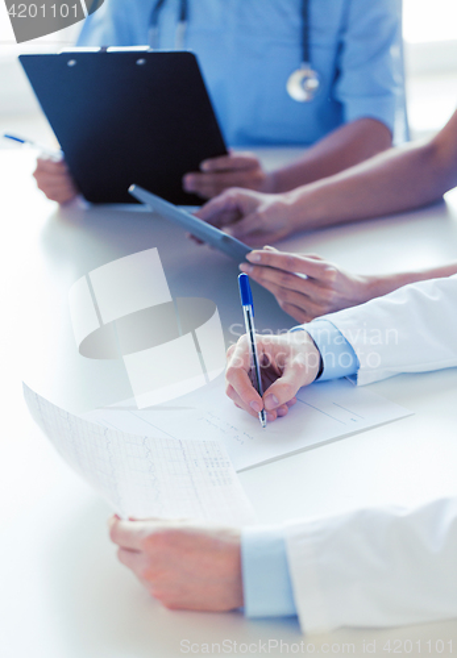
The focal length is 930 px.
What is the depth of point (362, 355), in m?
0.86
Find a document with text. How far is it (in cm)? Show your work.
Location: (246, 429)
Opposite edges: (86, 416), (410, 413)
Size in the image = sqrt((410 - 86)**2 + (416 - 413)**2) = 324 px
Physical size ~ 28.4 cm
Depth = focal length * physical size / size in the image = 930 * 28.4 / 324 = 81.5 cm
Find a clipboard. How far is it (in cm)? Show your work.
Location: (128, 117)
Opposite edges: (20, 59), (223, 154)
Size in the image = sqrt((223 - 20)**2 + (154 - 59)**2) = 224 px
Physical size ~ 30.5 cm
Depth = focal length * physical size / size in the image = 930 * 30.5 / 224 = 126.6 cm
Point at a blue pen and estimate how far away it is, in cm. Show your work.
Location: (252, 336)
Opposite edges: (242, 274), (265, 427)
Size in the image = sqrt((265 - 242)**2 + (427 - 274)**2) = 155 px
Physical size ~ 13.3 cm
Depth = focal length * physical size / size in the image = 930 * 13.3 / 155 = 79.8 cm
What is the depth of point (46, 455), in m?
0.79
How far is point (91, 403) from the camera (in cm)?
85.5
